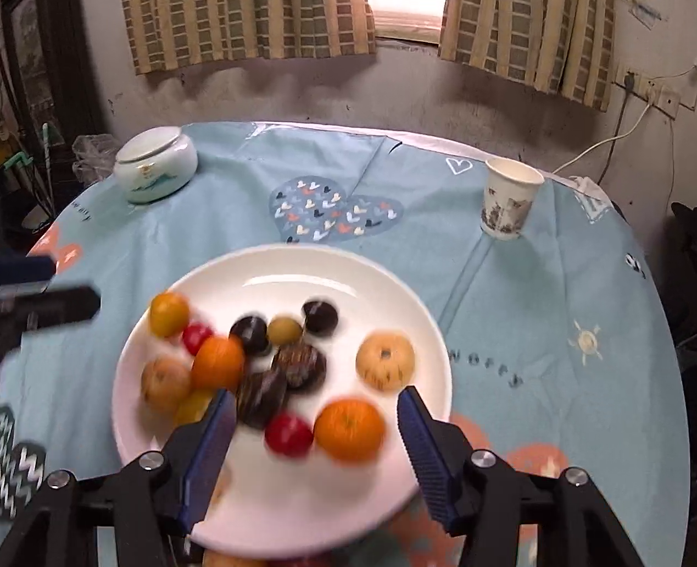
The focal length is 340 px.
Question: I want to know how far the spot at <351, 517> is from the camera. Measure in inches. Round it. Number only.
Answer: 7

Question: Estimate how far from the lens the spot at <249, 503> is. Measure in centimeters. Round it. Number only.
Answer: 18

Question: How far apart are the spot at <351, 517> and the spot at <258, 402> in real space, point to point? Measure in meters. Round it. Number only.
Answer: 0.09

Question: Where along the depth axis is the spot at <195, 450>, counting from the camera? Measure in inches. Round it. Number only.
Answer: 3

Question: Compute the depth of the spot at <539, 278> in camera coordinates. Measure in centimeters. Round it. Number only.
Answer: 33

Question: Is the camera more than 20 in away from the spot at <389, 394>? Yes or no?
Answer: No

